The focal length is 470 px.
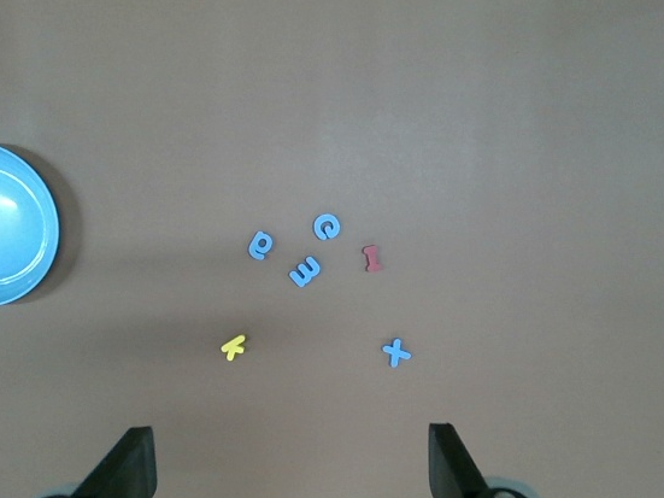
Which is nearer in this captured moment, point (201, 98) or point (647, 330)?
point (201, 98)

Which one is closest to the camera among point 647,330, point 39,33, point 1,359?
point 39,33

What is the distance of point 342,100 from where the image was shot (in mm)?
570

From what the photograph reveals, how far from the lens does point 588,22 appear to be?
0.575m

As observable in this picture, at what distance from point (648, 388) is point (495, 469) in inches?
9.22

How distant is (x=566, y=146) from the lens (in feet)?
1.932

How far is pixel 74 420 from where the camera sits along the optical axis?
1.949 feet

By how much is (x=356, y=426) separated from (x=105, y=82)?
0.533 metres

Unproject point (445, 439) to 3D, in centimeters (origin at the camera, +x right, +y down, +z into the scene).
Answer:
(3.3, 5.5, 13.4)

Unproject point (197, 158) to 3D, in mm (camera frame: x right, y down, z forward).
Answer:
(-165, -110, 568)

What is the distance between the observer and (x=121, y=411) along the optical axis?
0.596 meters

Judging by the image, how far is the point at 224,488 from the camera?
2.017 ft

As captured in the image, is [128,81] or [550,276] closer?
[128,81]

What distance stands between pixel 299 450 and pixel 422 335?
0.737 feet

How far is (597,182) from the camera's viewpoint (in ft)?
1.955

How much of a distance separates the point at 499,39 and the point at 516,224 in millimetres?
227

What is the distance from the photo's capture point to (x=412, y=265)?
1.952ft

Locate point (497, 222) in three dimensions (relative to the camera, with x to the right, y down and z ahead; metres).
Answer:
(0.209, -0.033, 0.595)

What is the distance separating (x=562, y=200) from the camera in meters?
0.596

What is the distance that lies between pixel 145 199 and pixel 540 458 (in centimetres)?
62.6

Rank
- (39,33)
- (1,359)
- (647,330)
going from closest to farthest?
(39,33)
(1,359)
(647,330)

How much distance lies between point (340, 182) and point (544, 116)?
0.265 meters
